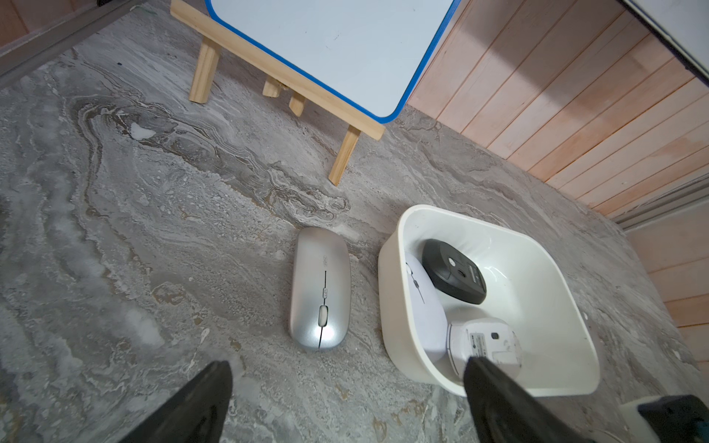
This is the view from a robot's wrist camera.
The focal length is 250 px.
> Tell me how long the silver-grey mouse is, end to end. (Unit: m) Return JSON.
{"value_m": 0.106}
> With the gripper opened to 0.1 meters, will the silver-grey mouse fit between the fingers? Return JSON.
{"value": true}
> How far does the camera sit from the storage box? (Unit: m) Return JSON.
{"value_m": 0.325}
